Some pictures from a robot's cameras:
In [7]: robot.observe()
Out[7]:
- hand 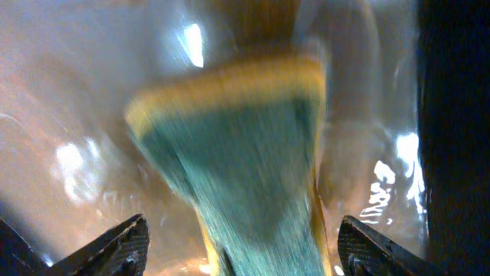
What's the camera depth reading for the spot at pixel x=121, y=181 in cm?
10.4

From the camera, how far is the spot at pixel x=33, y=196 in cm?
10.8

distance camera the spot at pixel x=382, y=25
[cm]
7.7

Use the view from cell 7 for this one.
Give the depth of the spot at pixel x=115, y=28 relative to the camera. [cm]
7.8

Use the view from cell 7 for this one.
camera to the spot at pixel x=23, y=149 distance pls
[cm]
9.7

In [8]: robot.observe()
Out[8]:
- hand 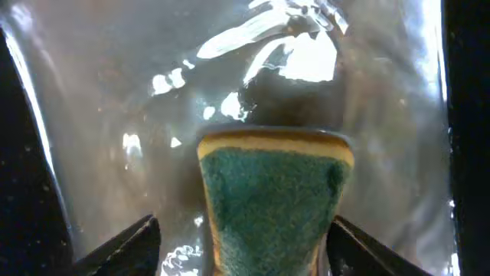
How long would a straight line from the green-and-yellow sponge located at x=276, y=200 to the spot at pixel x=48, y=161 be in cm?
10.5

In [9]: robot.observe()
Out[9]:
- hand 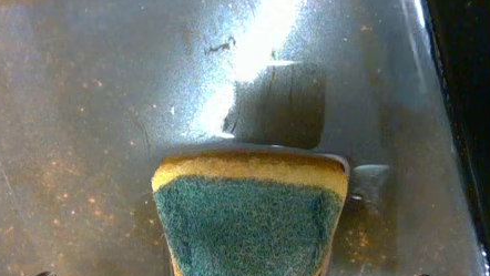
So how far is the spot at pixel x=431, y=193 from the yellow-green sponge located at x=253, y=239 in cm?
6.1

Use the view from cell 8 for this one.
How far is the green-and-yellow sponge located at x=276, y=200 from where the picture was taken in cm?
8.7

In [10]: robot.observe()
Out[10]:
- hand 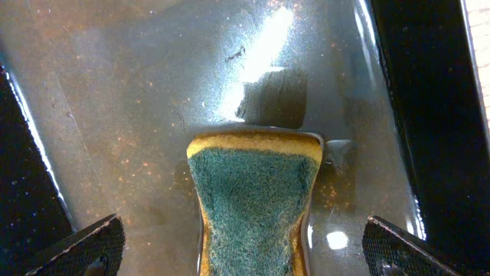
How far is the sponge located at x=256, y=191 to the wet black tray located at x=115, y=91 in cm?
8.6

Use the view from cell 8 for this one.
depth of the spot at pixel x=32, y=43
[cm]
10.6

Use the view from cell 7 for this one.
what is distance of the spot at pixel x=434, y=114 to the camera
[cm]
8.9

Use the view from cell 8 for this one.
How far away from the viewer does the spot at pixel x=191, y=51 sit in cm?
10.5

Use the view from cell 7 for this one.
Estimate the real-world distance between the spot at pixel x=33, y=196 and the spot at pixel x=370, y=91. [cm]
14.4

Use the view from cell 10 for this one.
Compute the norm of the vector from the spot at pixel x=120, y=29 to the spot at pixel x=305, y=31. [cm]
8.8

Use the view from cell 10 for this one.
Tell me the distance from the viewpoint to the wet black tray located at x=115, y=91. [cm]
12.5

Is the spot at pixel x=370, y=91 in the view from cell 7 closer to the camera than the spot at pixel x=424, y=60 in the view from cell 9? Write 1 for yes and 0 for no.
1

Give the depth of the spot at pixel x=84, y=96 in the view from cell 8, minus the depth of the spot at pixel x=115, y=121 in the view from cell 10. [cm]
-2.0

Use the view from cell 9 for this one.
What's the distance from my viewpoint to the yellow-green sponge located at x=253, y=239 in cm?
10.0

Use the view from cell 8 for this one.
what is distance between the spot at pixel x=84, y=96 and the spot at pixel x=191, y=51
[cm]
5.1

